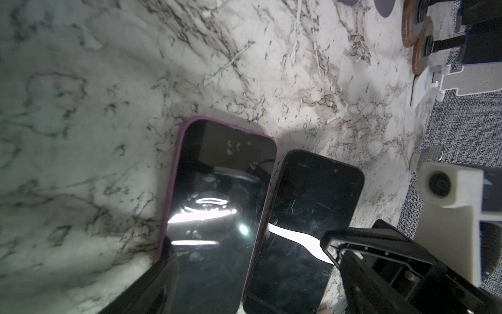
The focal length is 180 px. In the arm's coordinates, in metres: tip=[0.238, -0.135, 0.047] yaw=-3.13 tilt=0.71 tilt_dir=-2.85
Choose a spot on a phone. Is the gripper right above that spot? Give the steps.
Phone: at (223, 160)
Where the gripper would land: (224, 229)
Error right in the picture ~ 0.002 m
Error up in the picture ~ 0.046 m
Picture right, in the arm's axes = (cos(yaw), sin(yaw)) = (cos(-3.13), sin(-3.13)) = (-1.000, -0.012)
Picture up, in the arm's axes = (-sin(yaw), cos(yaw)) = (0.012, -1.000)
Move = error right * picture right + error up * picture up = 0.002 * (-1.000, -0.012) + 0.046 * (0.012, -1.000) = (-0.001, -0.046) m
New position = tip + move = (0.238, -0.135) + (-0.001, -0.046) = (0.237, -0.181) m
Distance to move = sqrt((-0.001)**2 + (-0.046)**2) = 0.046 m
Lined up (within 0.02 m)? 0.046 >= 0.02, so no
